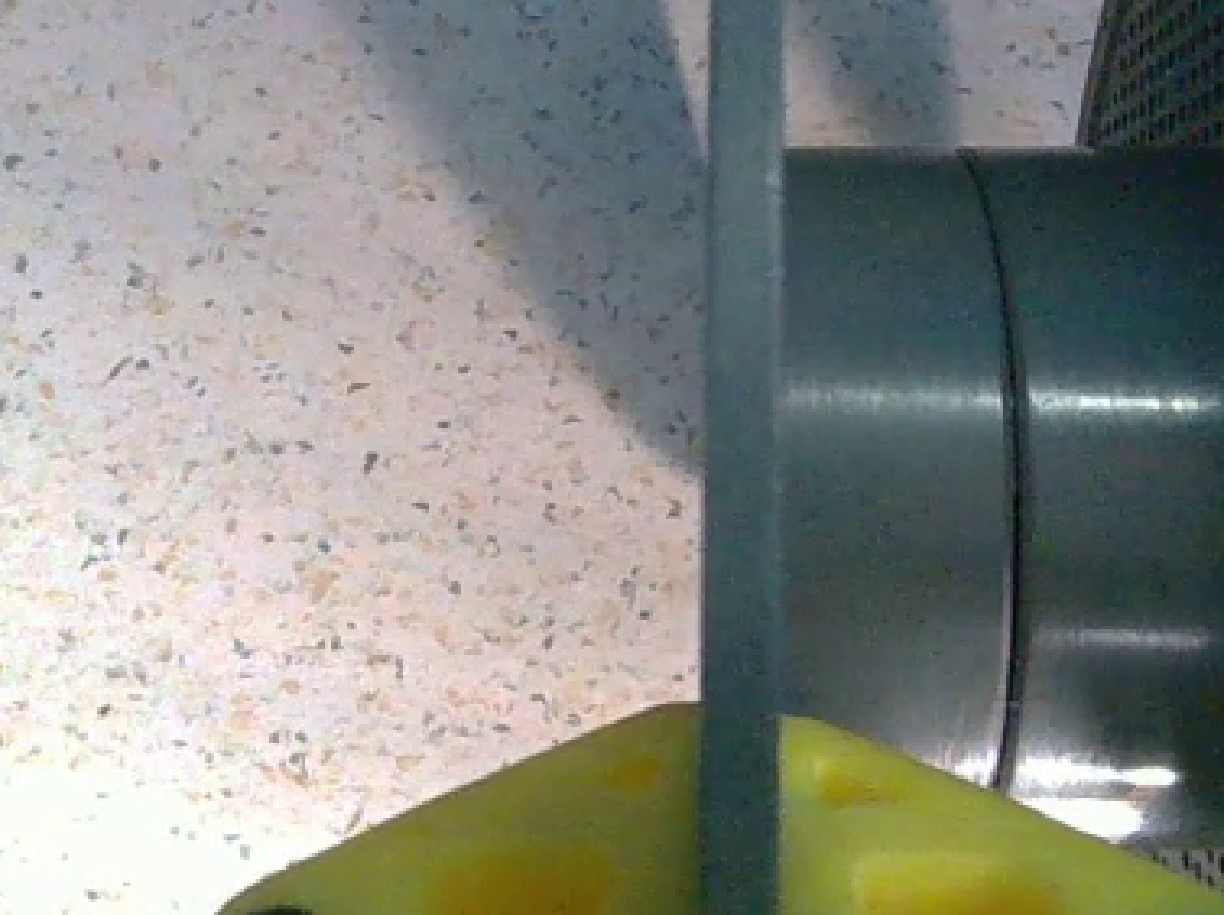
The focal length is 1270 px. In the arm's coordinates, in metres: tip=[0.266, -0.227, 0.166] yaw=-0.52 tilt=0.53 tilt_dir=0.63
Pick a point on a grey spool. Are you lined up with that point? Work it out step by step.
Grey spool: at (1144, 488)
Going straight down, the gripper lands at: (551, 506)
Gap right in the picture ≈ 0.045 m
Gap up in the picture ≈ 0.019 m
Picture right, in the arm's axes = (cos(yaw), sin(yaw)) = (cos(-0.52), sin(-0.52)) = (0.868, -0.497)
Picture up, in the arm's axes = (-sin(yaw), cos(yaw)) = (0.497, 0.868)
Move = gap right * picture right + gap up * picture up = 0.045 * (0.868, -0.497) + 0.019 * (0.497, 0.868) = (0.049, -0.006) m
New position = tip + move = (0.266, -0.227) + (0.049, -0.006) = (0.315, -0.233) m
Length of the move = sqrt(0.049^2 + (-0.006)^2) = 0.049 m
Lined up (within 0.02 m)? 0.049 >= 0.02, so no
